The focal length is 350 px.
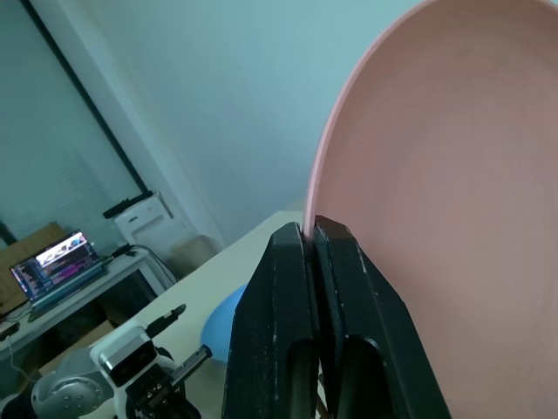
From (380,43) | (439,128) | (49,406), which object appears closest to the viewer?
(380,43)

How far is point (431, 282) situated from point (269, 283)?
8.1cm

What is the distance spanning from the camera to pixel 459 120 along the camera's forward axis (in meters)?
0.132

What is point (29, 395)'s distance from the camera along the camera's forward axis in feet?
1.188

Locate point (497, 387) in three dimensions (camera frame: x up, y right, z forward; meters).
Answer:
(-0.067, 0.084, 0.129)

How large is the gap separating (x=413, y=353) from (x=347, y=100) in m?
0.064

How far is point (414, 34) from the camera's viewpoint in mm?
104

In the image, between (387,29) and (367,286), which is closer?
(367,286)

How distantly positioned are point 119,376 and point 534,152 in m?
0.321

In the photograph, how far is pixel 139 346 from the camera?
0.946 ft

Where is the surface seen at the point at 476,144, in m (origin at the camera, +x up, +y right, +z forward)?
(0.025, 0.079, 0.133)

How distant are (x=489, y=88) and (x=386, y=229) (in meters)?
0.073

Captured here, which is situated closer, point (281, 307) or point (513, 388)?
point (281, 307)

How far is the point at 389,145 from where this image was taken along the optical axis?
0.393ft

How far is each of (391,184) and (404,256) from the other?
2.6 cm

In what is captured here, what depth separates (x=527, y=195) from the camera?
0.458 feet

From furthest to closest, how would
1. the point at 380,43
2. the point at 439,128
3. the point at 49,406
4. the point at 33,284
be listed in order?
1. the point at 33,284
2. the point at 49,406
3. the point at 439,128
4. the point at 380,43

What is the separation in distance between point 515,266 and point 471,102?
68mm

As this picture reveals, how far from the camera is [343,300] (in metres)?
0.064

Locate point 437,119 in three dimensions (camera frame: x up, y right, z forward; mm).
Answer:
(34, 61, 129)

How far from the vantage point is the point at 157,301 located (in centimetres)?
81.1

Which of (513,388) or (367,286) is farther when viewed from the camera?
(513,388)

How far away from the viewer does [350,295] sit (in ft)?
0.213
